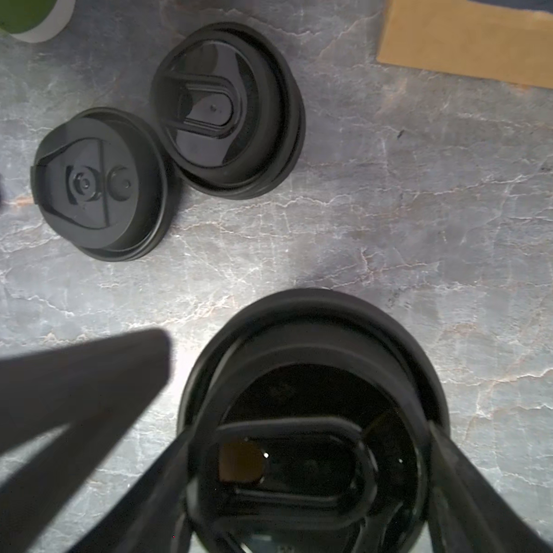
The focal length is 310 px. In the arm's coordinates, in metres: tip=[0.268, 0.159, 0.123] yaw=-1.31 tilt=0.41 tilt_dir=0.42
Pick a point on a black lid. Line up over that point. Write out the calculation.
Black lid: at (102, 181)
Going straight down, the gripper lands at: (306, 444)
Offset right in the image ≈ -0.124 m
Offset up in the image ≈ 0.092 m
Image right, in the arm's axes = (cos(yaw), sin(yaw)) = (cos(-1.31), sin(-1.31)) = (0.258, -0.966)
Image up, in the arm's axes = (-sin(yaw), cos(yaw)) = (0.966, 0.258)
Move = offset right × image right + offset up × image up = -0.124 × (0.258, -0.966) + 0.092 × (0.966, 0.258) = (0.057, 0.144) m
Target = tip + move = (0.268, 0.159) + (0.057, 0.144) = (0.325, 0.303) m
Length of the move = √(0.057² + 0.144²) = 0.155 m
Lined up already (within 0.02 m)? 0.155 ≥ 0.02, so no
